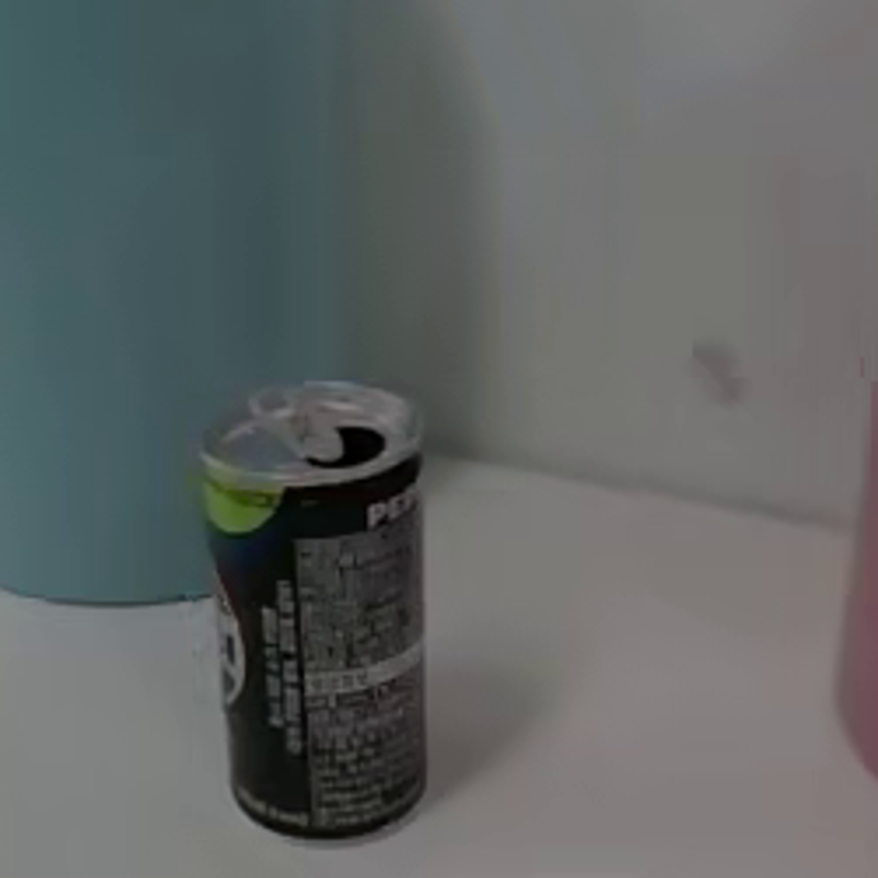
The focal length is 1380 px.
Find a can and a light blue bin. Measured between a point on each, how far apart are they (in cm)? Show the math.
Can: at (316, 526), depth ≈ 29.8 cm
Light blue bin: at (96, 138), depth ≈ 37.0 cm
Offset across the image ≈ 12.5 cm
Depth offset = 37.0 - 29.8 = 7.2 cm
Total distance = sqrt(offset across the image^2 + depth offset^2) = sqrt(12.5^2 + 7.2^2) = 14.4 cm
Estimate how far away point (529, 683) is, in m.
0.403
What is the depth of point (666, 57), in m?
0.431
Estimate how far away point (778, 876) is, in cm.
33.0
